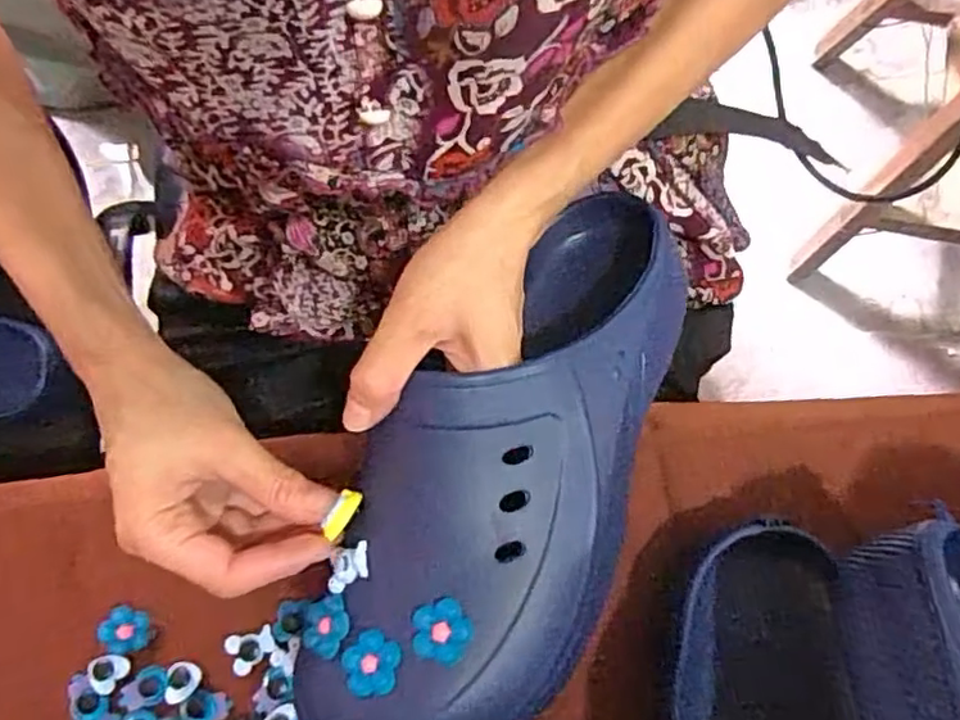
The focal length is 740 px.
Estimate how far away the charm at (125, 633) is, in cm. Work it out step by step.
Edges: (96, 631), (154, 631)
True size ≈ 3.0 cm
Apparent size = 154 − 96 = 58 px
Depth = focal length × true size / apparent size = 740 × 3.0 / 58 = 38.3 cm
